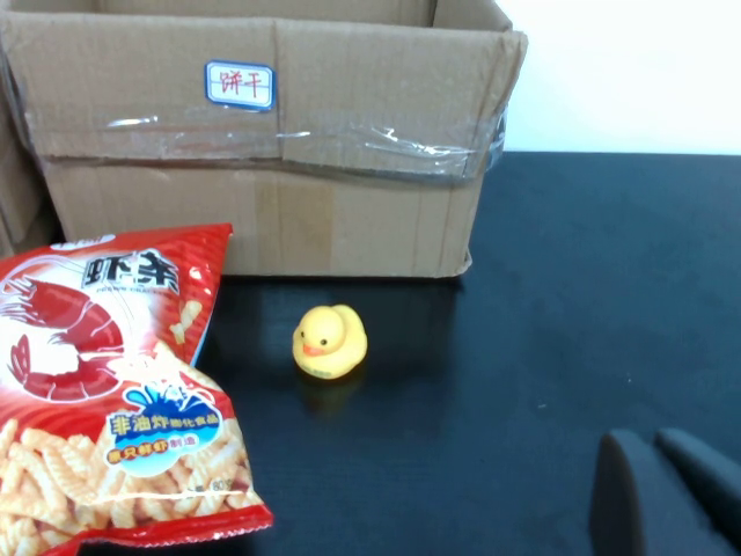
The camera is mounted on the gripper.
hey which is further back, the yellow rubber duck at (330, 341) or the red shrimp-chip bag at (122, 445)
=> the yellow rubber duck
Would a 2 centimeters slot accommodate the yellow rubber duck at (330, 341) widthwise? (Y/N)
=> N
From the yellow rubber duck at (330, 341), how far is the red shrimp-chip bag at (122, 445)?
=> 140 millimeters
